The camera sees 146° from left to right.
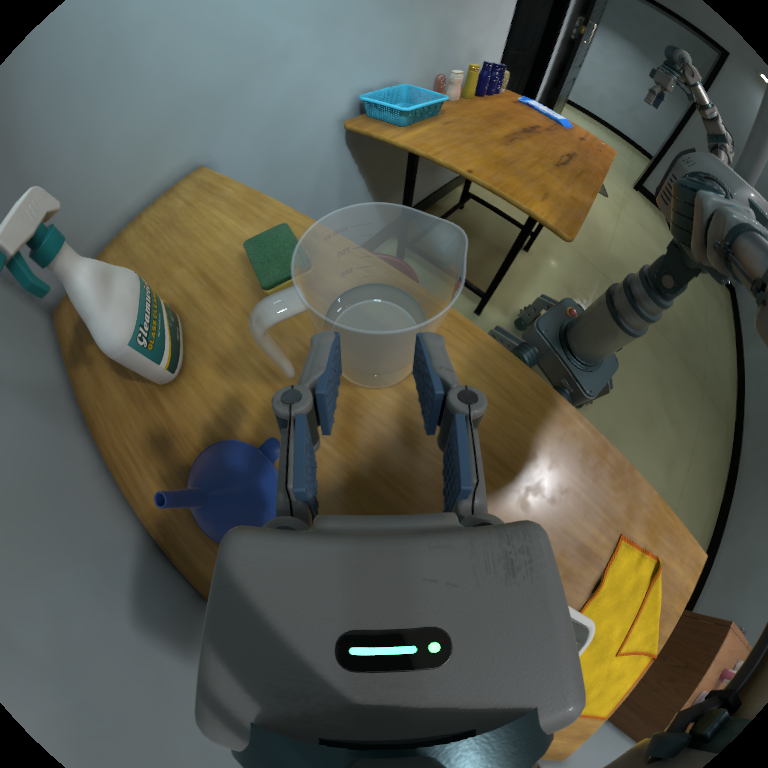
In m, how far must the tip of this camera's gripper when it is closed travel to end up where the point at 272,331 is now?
0.236

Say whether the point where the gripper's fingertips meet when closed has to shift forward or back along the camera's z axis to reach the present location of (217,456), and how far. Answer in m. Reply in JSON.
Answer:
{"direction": "forward", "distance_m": 0.117}

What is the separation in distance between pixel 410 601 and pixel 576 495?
341 mm

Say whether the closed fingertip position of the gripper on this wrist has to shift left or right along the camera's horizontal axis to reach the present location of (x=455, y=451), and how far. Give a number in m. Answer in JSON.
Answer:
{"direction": "right", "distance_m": 0.025}

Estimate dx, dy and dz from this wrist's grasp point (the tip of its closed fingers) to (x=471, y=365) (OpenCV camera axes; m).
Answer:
(0.100, -0.014, 0.190)

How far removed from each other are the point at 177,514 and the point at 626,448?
5.587 feet

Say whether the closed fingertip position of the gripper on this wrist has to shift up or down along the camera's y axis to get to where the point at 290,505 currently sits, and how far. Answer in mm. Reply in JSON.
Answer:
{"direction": "down", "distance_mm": 40}

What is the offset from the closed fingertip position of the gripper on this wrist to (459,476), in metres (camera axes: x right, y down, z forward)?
(0.024, 0.032, -0.057)

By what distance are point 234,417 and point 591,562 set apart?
1.490 ft

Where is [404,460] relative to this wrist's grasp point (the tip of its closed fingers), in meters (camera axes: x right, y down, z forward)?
(0.023, 0.083, 0.156)

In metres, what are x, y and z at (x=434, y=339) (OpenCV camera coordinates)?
(0.023, -0.020, 0.133)

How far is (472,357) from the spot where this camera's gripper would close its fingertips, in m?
0.220

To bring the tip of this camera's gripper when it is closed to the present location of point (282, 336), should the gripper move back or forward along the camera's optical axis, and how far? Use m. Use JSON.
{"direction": "forward", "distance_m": 0.190}

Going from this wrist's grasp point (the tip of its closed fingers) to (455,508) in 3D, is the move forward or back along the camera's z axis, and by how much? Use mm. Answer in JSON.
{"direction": "back", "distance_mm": 56}

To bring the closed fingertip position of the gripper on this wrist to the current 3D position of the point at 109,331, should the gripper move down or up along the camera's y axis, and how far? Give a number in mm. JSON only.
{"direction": "up", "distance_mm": 42}

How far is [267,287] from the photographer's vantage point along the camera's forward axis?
1.019 ft

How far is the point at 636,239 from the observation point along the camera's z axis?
1645 millimetres

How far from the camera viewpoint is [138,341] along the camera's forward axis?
0.224 metres

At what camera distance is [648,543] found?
0.862 ft

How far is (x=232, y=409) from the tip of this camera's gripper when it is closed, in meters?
0.233
